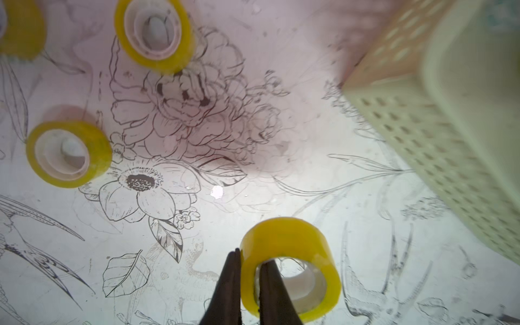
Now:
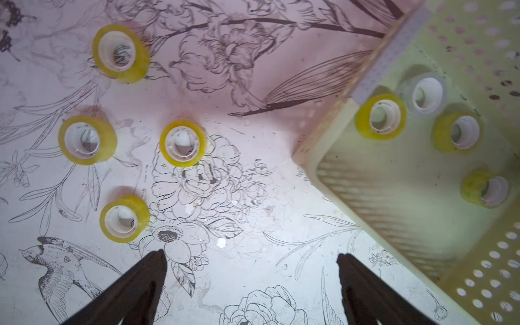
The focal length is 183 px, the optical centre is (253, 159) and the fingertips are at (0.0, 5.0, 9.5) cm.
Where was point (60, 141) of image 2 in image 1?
out of view
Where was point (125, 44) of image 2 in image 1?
out of view
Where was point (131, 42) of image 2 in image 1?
out of view
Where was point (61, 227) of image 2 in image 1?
out of view
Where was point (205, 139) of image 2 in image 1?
[190, 32]
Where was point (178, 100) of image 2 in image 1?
out of view
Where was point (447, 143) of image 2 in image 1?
out of view
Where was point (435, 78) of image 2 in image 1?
out of view
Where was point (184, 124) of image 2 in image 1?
out of view
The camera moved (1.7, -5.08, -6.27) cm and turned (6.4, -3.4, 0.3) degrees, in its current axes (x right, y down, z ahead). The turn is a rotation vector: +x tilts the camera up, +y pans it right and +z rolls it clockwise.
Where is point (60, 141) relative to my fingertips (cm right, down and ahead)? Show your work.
In image 1: out of view, so can't triangulate
Estimated depth ≈ 18.7 cm
Right of the camera ≈ -19.8 cm
Down from the camera ≈ -1.7 cm
Offset = (right, down, depth) − fingertips = (-19.8, -1.7, 18.7) − (0.0, 5.0, 9.5) = (-19.8, -6.7, 9.2) cm
Between the fingers? no
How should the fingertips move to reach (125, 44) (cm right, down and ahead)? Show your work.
In image 1: out of view, so can't triangulate
Estimated depth ≈ 19.5 cm
Right of the camera ≈ -13.7 cm
Down from the camera ≈ -11.6 cm
Offset = (right, down, depth) − fingertips = (-13.7, -11.6, 19.5) − (0.0, 5.0, 9.5) = (-13.7, -16.6, 10.0) cm
Between the fingers? no
